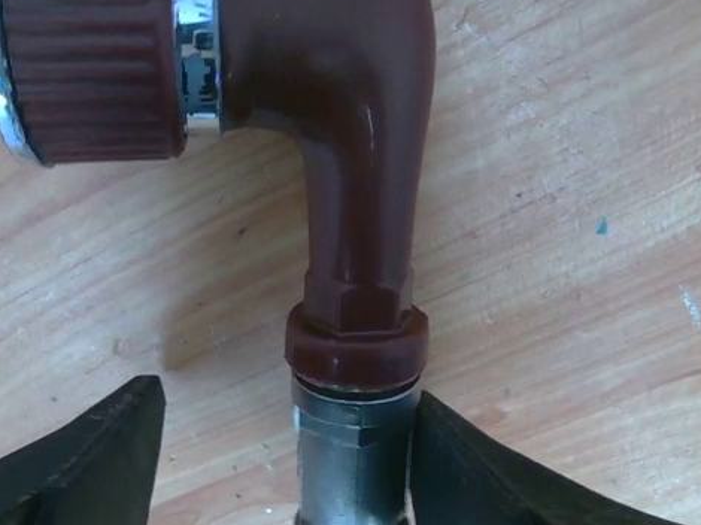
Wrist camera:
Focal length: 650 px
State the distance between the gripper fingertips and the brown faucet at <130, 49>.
8.5 centimetres
